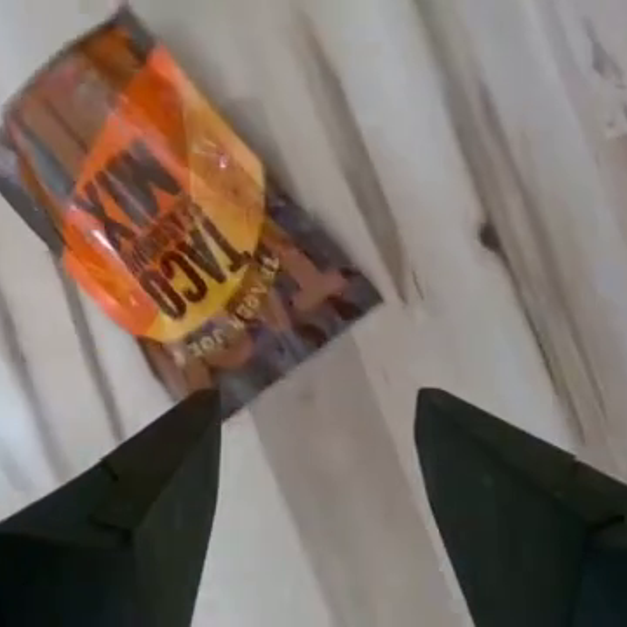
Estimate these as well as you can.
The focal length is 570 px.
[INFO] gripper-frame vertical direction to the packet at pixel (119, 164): up
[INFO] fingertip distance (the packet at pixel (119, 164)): 10.4 cm
